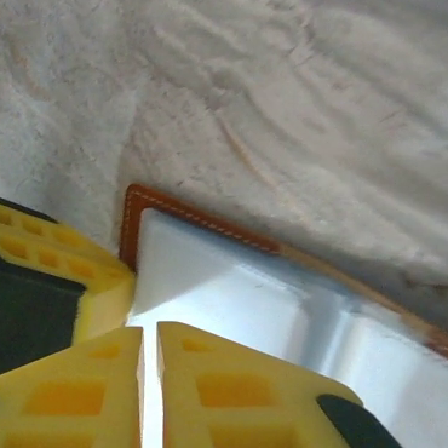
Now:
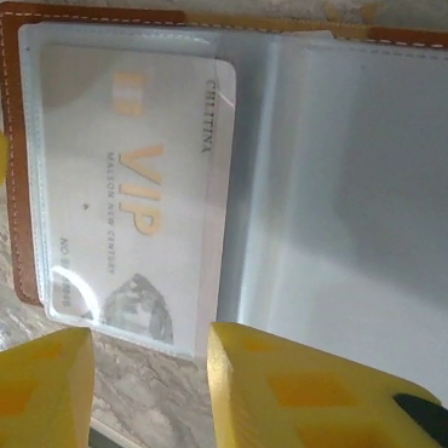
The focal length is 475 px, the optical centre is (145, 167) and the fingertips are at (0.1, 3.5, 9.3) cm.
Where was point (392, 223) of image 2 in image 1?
out of view
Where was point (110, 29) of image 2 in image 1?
[216, 239]
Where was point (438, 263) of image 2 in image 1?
out of view
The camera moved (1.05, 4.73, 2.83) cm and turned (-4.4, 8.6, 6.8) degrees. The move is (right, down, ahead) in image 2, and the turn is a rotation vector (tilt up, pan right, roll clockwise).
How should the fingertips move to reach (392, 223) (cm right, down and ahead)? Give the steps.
In image 1: out of view, so can't triangulate
Depth ≈ 10.4 cm
Right of the camera = (x - centre x) * depth / focal length = (392 - 145) * 10.4 / 475 = 5.4 cm
Down from the camera = (y - centre y) * depth / focal length = (223 - 167) * 10.4 / 475 = 1.2 cm
From the fingertips = (right, down, depth) - fingertips = (5.4, 1.2, 10.4) - (0.1, 3.5, 9.3) = (5.3, -2.3, 1.1) cm
Would closing now pinch that exact spot? no
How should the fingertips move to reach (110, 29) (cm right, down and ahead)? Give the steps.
In image 1: (216, 239)
Lens distortion: small
Corrected for the turn = (216, 239) rotated by (4.4, -8.6, -6.8) degrees = (150, 197)
Parallax in y = 197 - 29 = 168 px
Pixels from centre = 197 - 167 = 30 px
Depth = (focal length * move down - pixels from centre * move ahead) / parallax = (475 * 4.73 - 30 * 2.83) / 168 = (2246.75 - 84.9) / 168 = 2161.85 / 168 = 12.9 cm
Right of the camera = (x - centre x) * depth / focal length = (110 - 145) * 12.9 / 475 = -1.0 cm
Down from the camera = (y - centre y) * depth / focal length = (29 - 167) * 12.9 / 475 = -3.7 cm
From the fingertips = (right, down, depth) - fingertips = (-1.0, -3.7, 12.9) - (0.1, 3.5, 9.3) = (-1.1, -7.2, 3.6) cm
Would closing now pinch that exact spot? no
